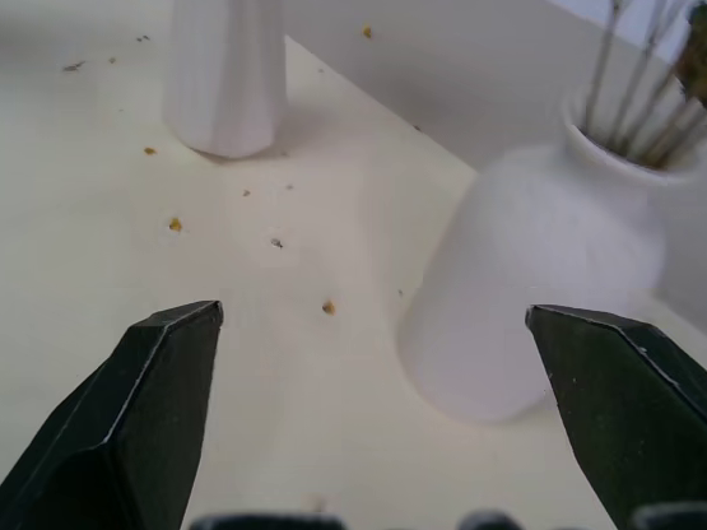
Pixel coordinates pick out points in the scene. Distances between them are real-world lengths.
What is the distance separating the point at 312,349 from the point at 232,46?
168mm

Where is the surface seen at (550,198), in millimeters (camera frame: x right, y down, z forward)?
(66, -23, 172)

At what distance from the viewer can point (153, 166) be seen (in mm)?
307

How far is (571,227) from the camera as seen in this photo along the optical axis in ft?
0.556

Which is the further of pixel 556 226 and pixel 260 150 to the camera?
pixel 260 150

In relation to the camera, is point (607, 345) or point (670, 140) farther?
point (670, 140)

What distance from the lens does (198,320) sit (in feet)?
0.285

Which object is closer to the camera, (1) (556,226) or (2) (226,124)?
(1) (556,226)

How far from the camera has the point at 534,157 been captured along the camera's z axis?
0.602 ft

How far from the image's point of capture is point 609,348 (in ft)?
0.258

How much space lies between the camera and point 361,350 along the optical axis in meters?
0.260

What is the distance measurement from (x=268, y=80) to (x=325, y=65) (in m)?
0.155

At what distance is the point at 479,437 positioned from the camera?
0.245 m

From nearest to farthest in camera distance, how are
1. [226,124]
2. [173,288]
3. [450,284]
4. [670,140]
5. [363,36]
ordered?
[670,140] → [450,284] → [173,288] → [226,124] → [363,36]

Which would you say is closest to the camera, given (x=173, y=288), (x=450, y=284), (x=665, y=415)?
(x=665, y=415)

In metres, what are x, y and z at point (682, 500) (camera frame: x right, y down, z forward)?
(0.041, 0.030, 0.065)

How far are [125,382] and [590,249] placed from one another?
0.499 ft

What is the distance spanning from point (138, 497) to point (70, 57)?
387 mm

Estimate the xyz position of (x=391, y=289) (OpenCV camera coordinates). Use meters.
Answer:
(0.022, 0.014, 0.293)

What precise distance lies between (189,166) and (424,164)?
0.557ft

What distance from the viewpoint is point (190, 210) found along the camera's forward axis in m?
0.292

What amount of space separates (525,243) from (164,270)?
0.585 feet

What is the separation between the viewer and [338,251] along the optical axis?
0.301m
